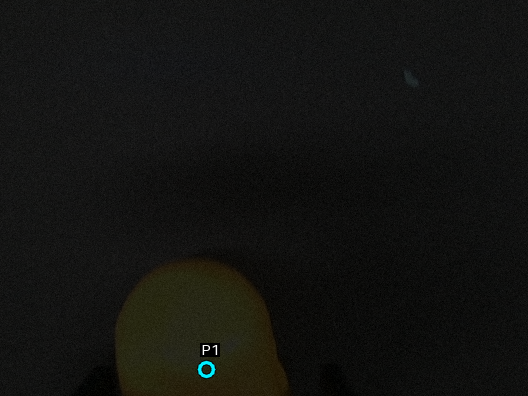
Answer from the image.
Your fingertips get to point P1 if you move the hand 0 mm to the left, 33 mm up and 54 mm back.
